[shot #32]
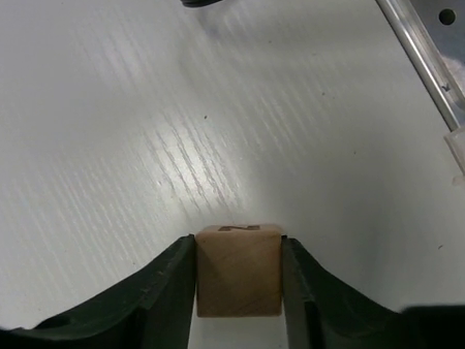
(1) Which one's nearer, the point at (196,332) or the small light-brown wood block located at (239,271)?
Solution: the small light-brown wood block located at (239,271)
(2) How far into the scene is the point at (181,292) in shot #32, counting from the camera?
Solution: around 11.7 cm
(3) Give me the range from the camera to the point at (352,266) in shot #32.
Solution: around 16.1 cm
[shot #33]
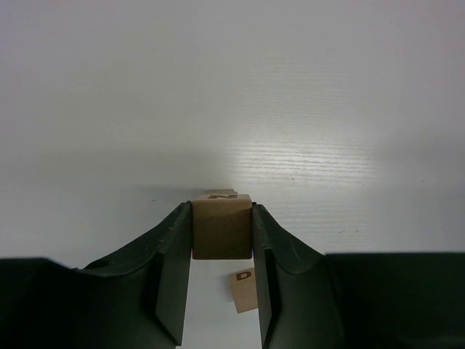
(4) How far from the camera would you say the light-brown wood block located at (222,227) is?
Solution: around 14.1 cm
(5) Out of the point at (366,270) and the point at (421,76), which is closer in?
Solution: the point at (366,270)
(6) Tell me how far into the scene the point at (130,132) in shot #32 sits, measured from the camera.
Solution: around 17.0 cm
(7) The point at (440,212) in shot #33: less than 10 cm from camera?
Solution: no
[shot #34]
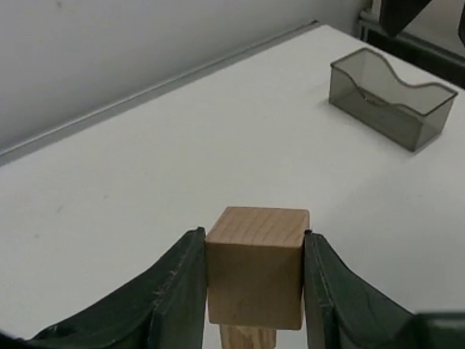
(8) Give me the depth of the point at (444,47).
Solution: around 92.3 cm
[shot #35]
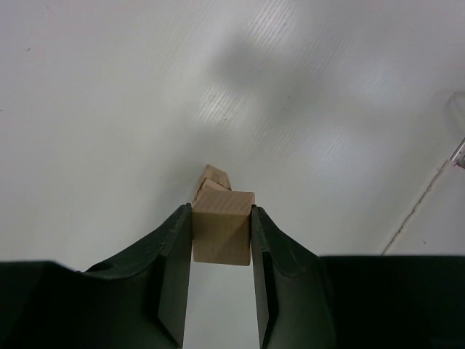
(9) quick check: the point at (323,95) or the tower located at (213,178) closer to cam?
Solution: the tower located at (213,178)
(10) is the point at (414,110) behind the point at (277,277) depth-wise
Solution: yes
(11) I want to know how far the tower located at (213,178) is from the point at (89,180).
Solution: around 19.1 cm
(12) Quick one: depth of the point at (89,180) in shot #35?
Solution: around 37.7 cm
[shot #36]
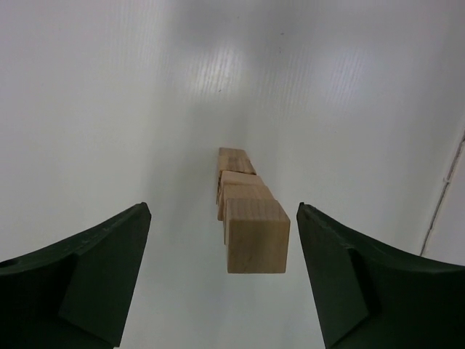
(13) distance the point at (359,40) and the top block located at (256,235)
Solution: around 28.3 cm
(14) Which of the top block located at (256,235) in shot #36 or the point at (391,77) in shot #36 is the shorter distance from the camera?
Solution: the top block located at (256,235) in shot #36
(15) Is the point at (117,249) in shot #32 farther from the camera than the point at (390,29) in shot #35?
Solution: no
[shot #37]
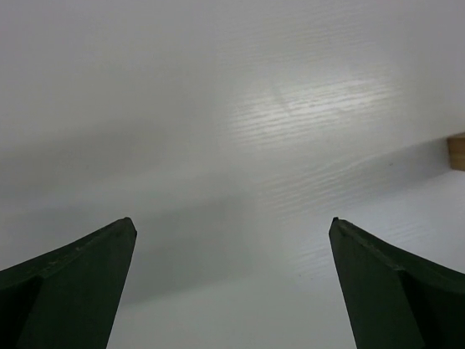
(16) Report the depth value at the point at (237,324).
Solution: around 27.5 cm
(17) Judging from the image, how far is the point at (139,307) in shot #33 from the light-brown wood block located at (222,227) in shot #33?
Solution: around 7.9 cm
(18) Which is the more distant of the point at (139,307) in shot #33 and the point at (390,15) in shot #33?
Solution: the point at (390,15) in shot #33
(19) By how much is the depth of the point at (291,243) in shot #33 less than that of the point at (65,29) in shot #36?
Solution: 20.2 cm
